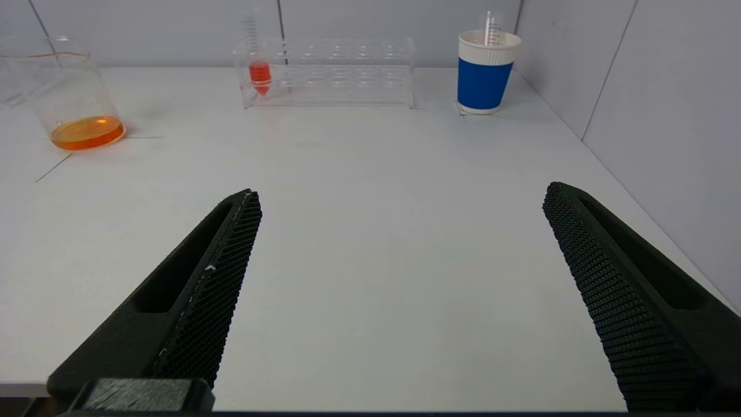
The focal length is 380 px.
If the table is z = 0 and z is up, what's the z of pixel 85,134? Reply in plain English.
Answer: Measured up from the table, pixel 85,134 is at 1.9 cm.
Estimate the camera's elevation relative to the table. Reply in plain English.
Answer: The camera is 21.2 cm above the table.
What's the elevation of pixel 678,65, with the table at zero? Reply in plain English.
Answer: Pixel 678,65 is 11.6 cm above the table.
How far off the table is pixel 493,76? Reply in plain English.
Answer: Relative to the table, the height of pixel 493,76 is 5.5 cm.
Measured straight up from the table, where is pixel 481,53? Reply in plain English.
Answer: Measured up from the table, pixel 481,53 is at 8.2 cm.
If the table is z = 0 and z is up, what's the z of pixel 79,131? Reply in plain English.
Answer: Pixel 79,131 is 2.3 cm above the table.
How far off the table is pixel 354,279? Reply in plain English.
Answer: Relative to the table, the height of pixel 354,279 is 0.0 cm.
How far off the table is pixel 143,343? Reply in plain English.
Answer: Pixel 143,343 is 15.0 cm above the table.
